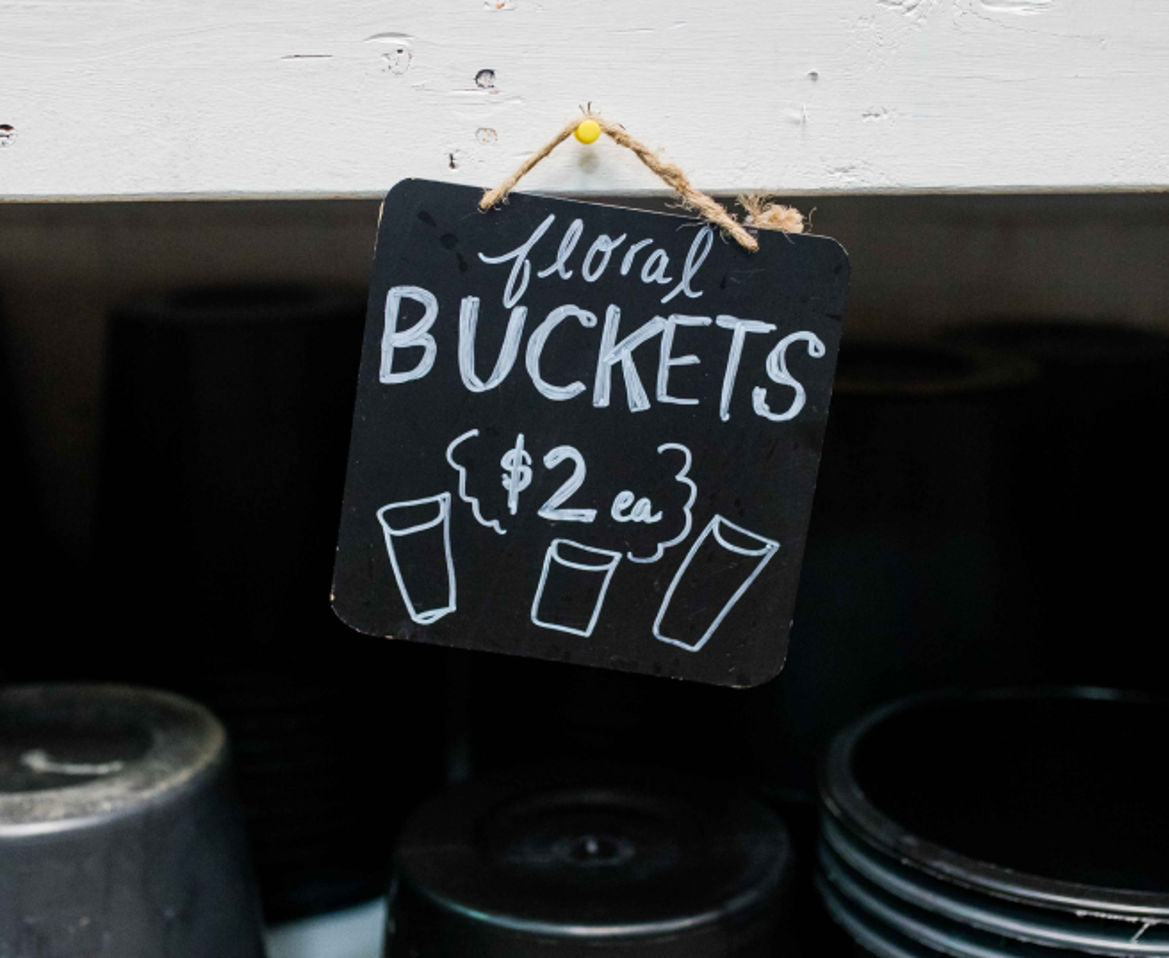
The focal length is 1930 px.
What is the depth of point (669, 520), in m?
0.628
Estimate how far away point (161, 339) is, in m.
0.861
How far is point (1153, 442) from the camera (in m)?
0.922
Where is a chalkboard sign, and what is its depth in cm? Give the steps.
Location: (587, 433)
Endpoints: (355, 419), (818, 447)
Size in pixels = sqrt((818 - 355)^2 + (447 - 419)^2) = 464 px
Actual size ≈ 15.0 cm
Depth = focal length * actual size / size in pixels = 1930 * 15.0 / 464 = 62.4 cm
